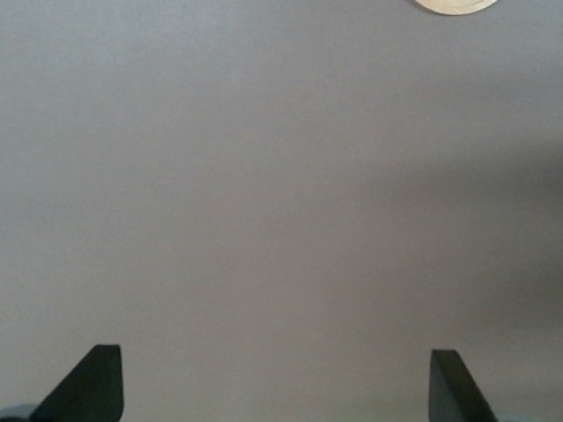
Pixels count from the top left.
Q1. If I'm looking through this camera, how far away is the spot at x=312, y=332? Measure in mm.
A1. around 668 mm

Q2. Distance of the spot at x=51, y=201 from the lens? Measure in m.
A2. around 0.635 m

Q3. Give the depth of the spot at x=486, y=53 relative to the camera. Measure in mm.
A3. around 544 mm

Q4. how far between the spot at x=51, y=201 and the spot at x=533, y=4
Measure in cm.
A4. around 58.7 cm

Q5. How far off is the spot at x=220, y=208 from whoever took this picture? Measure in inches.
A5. around 24.5 in

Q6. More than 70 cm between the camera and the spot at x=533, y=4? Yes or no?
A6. no

